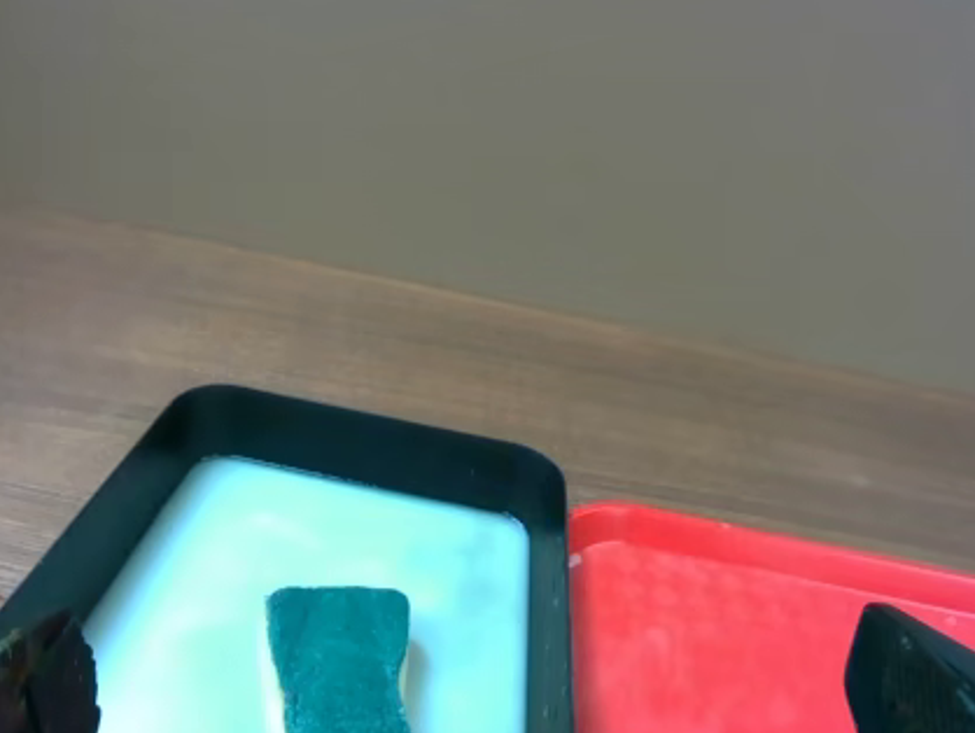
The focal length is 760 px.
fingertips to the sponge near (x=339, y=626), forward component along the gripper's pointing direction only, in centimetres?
13.1 cm.

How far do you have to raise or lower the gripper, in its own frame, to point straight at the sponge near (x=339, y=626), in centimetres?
12.5 cm down.

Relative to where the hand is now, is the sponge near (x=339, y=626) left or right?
Left.

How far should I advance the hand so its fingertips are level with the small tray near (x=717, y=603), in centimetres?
20.4 cm.

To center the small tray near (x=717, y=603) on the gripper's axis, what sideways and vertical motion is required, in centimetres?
11.6 cm right; 18.0 cm down.

